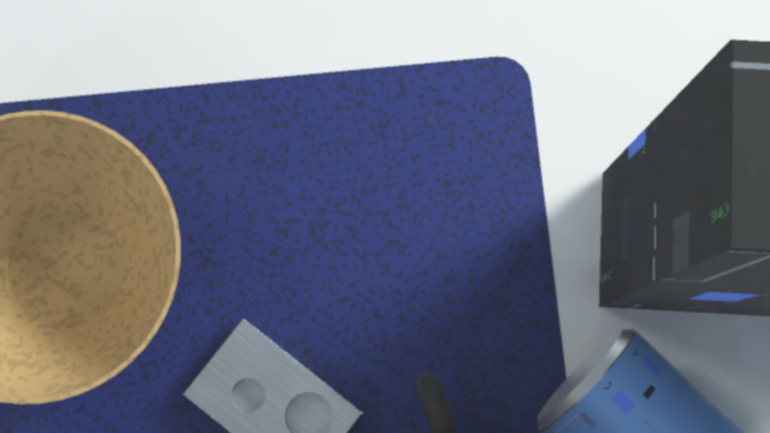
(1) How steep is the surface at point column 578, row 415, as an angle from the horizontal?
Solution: around 33°
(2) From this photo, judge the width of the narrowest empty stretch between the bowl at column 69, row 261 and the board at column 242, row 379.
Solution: around 3.9cm
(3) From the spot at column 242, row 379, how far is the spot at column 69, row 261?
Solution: around 10.8cm
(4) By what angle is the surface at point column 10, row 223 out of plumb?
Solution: around 42°
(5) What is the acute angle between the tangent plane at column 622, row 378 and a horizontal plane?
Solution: around 13°
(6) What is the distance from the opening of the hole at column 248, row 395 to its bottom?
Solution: around 0.8cm
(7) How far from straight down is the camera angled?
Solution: around 9°
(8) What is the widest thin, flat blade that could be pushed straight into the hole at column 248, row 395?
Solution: around 1.7cm
